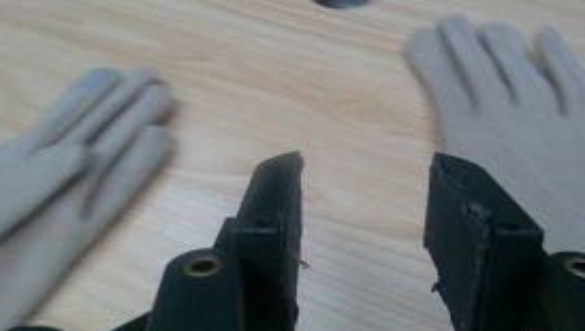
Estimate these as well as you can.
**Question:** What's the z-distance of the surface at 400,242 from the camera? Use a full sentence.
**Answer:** Relative to the camera, the surface at 400,242 sits at a depth of 19.3 cm.

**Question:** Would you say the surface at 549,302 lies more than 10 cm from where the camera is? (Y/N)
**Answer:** N

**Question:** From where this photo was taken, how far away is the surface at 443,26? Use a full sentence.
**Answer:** The camera sees the surface at 443,26 at a depth of 26.4 cm.

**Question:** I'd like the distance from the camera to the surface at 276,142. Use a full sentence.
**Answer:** In this image, the depth of the surface at 276,142 is roughly 23.5 cm.

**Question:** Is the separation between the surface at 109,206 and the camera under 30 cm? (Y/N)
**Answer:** Y

